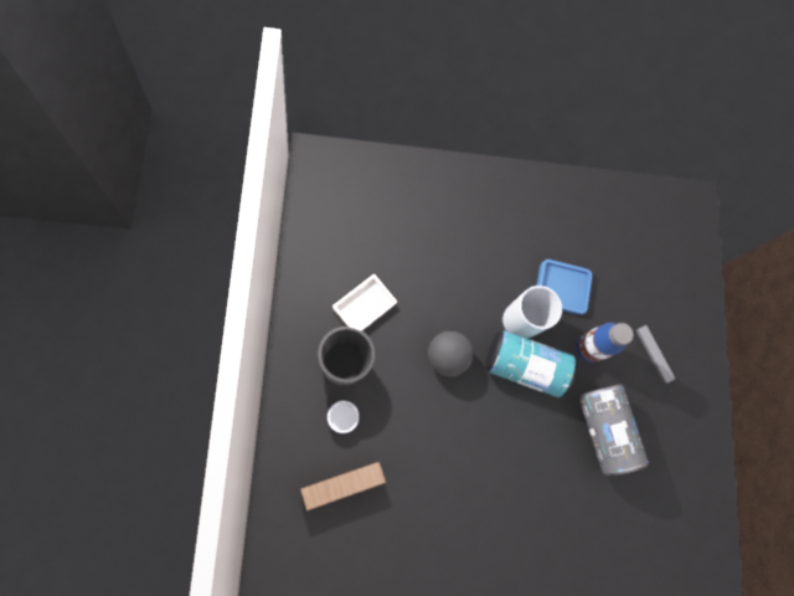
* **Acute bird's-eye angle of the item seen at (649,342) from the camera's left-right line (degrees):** 65
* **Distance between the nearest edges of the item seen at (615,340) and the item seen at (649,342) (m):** 0.062
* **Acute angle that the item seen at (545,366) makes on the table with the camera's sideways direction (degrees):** 19
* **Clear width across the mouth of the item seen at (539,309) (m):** 0.059
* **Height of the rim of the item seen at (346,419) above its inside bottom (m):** 0.020
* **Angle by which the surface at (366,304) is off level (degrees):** 0
